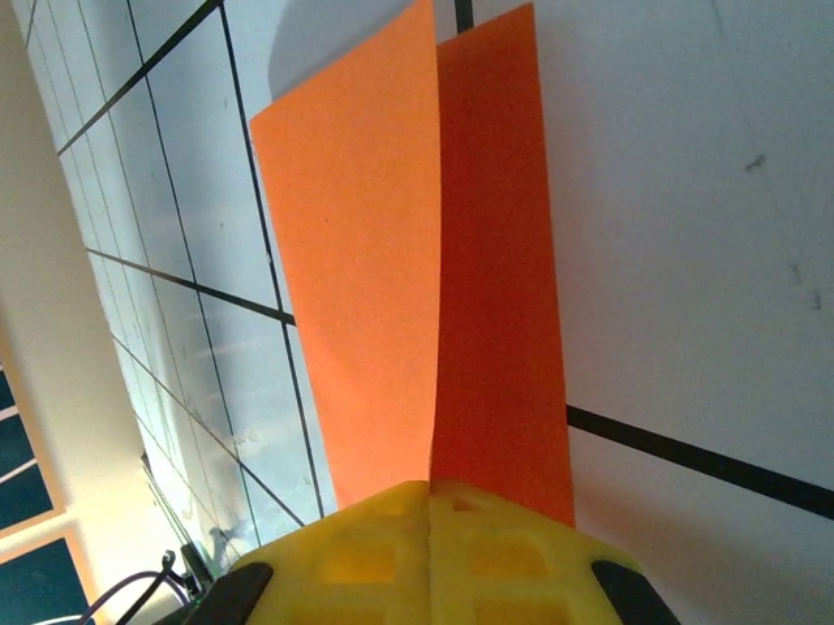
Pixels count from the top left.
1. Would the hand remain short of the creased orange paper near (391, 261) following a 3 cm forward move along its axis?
yes
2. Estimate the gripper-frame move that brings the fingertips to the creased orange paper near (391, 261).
0.8 cm left, then 3.2 cm up, then 4.2 cm forward
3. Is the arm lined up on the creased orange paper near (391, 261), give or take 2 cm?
no
